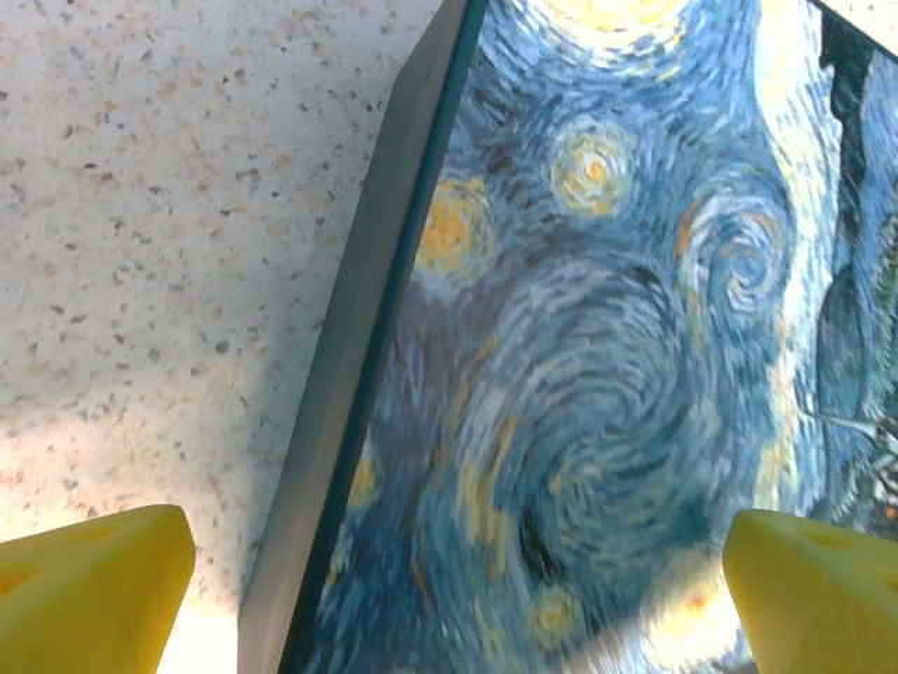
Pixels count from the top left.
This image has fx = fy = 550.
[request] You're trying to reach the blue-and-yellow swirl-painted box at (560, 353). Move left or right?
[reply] Right
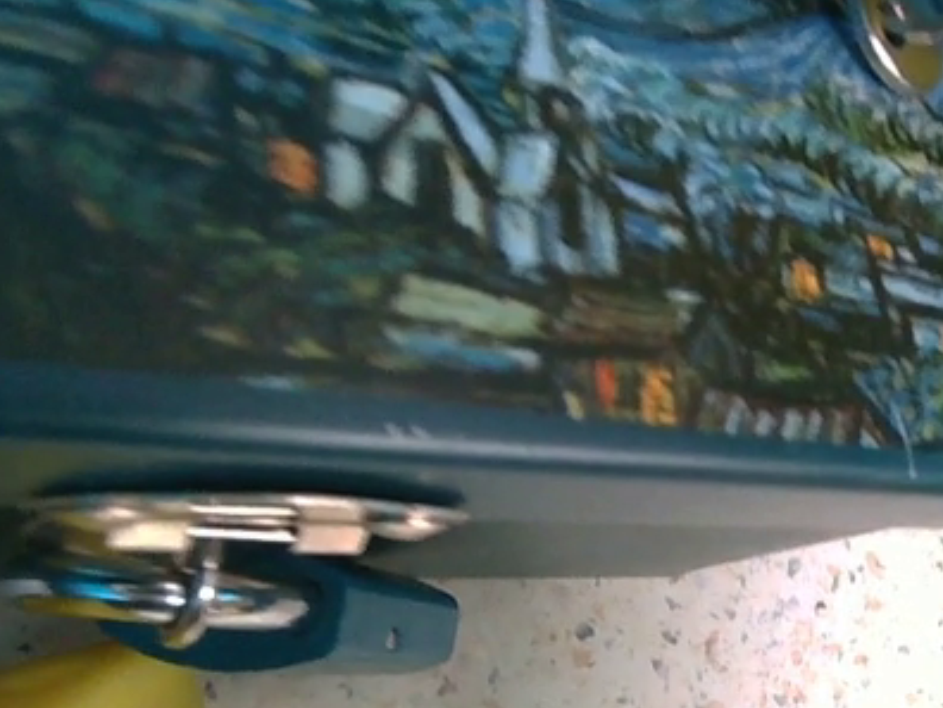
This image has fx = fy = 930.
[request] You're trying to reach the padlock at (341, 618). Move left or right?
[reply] Left
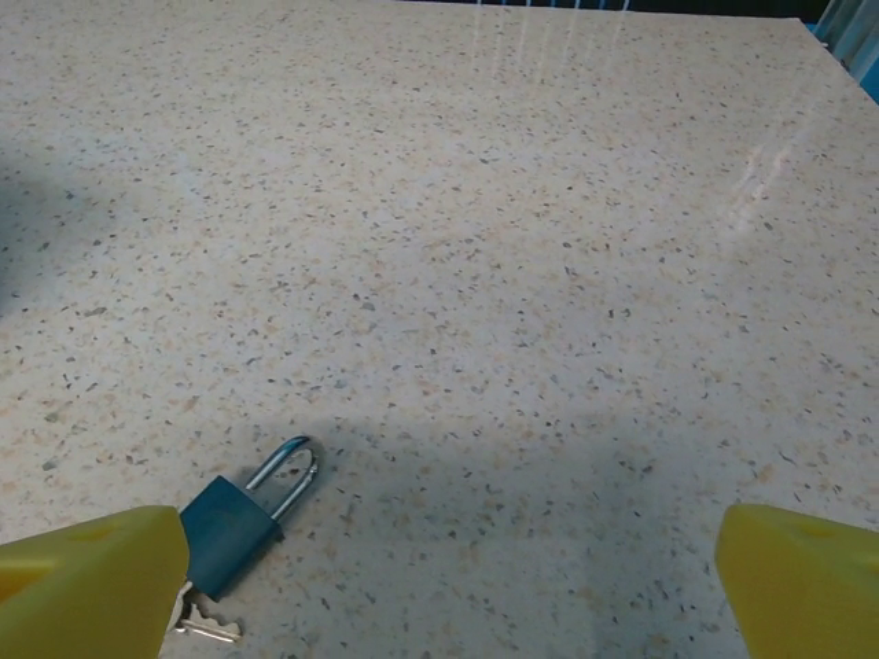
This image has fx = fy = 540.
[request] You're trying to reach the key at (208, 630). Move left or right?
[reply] Left
